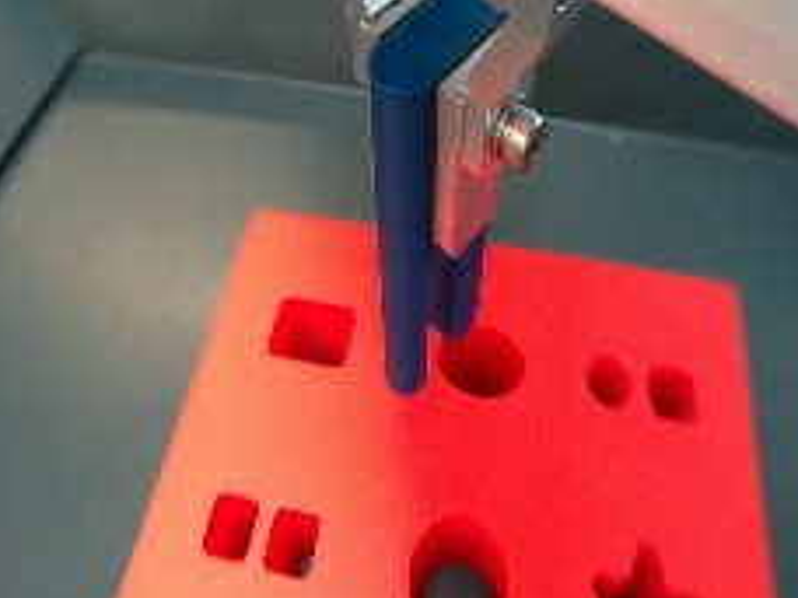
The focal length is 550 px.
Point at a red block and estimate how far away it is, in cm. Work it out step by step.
Pixel: (589, 459)
Opposite edges: (159, 482), (757, 482)
Apparent size = 757 − 159 = 598 px
True size ≈ 23.2 cm
Depth = focal length × true size ÷ apparent size = 550 × 23.2 ÷ 598 = 21.3 cm
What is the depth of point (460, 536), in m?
0.22
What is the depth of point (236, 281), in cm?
25.8
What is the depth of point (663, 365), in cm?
22.8
